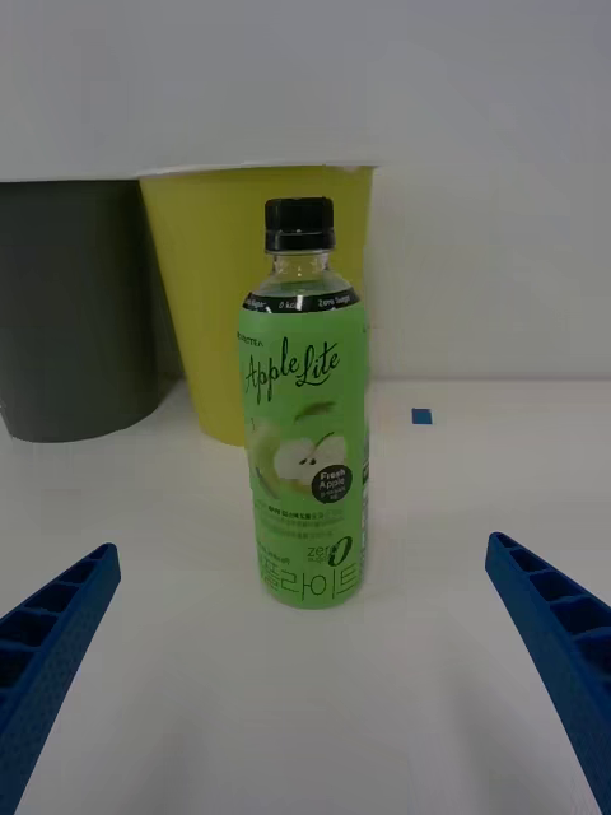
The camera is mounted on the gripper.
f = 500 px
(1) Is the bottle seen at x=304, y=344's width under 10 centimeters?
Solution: Yes
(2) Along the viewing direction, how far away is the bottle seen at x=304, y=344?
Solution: Approximately 20.9 centimeters
